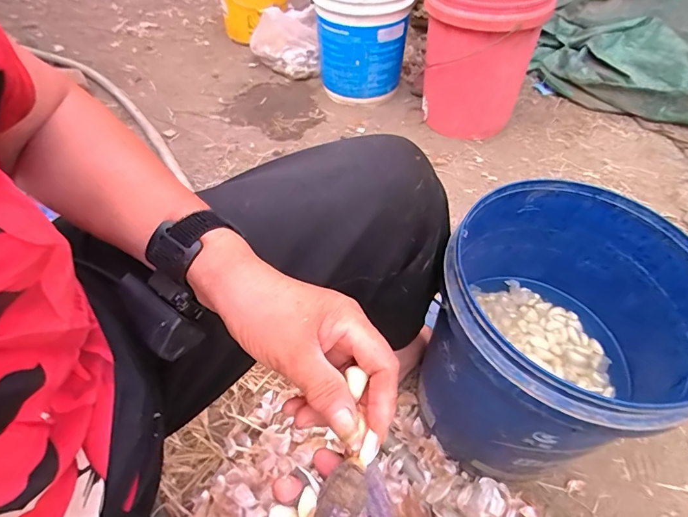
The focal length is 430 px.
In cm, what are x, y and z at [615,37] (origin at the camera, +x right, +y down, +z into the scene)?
(85.8, -69.7, 133.7)

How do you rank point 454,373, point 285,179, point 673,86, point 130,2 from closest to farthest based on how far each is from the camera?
point 285,179
point 454,373
point 673,86
point 130,2

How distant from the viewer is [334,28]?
1.20m

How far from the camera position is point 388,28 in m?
1.17

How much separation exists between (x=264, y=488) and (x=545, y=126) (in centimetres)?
121.4

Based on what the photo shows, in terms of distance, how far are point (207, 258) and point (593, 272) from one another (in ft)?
1.90

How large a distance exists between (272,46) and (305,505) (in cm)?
146.2

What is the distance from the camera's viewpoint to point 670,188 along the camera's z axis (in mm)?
1071

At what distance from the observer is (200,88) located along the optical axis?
1411 millimetres

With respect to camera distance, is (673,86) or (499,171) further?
(673,86)

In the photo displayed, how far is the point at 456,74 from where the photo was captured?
1.15 m

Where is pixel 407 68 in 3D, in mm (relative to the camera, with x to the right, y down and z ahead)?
(221, -660, 1489)

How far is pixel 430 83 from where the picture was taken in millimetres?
1231

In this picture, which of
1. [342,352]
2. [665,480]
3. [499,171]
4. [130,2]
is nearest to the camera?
[342,352]

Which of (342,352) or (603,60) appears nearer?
(342,352)

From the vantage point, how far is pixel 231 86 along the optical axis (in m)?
1.42

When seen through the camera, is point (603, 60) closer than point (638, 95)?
No

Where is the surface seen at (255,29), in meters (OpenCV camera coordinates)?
(-0.297, -0.771, 1.454)

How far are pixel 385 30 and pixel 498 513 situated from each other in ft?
3.75

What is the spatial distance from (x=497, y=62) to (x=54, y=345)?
1129 millimetres

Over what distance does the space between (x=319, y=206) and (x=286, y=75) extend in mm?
1243

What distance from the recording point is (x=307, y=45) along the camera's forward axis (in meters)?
1.40

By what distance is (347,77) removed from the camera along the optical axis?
1267 millimetres
